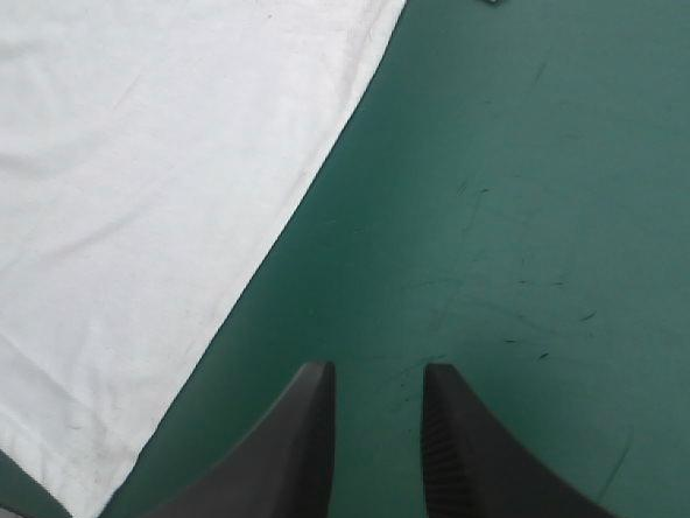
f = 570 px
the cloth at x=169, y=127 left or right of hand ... left
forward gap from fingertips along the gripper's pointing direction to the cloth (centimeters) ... 30.4
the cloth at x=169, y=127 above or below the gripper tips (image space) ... above
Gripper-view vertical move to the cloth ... up
